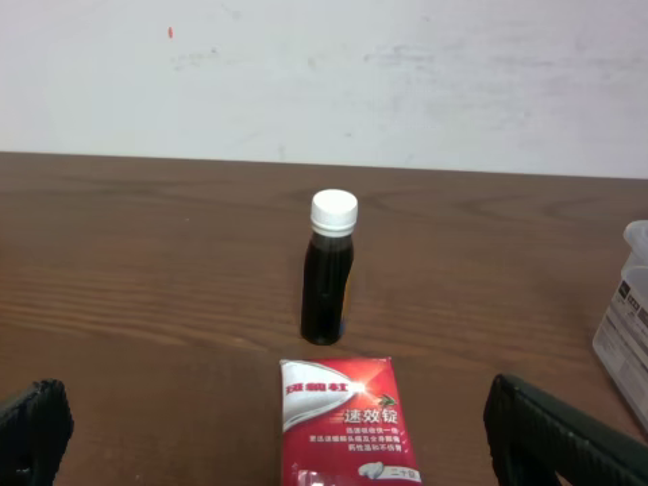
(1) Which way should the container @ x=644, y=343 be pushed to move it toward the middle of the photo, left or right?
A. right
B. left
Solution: B.
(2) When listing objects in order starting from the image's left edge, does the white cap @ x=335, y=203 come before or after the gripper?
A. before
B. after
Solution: B.
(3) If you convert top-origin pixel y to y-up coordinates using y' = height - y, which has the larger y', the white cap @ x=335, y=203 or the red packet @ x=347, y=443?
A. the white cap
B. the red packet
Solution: A.
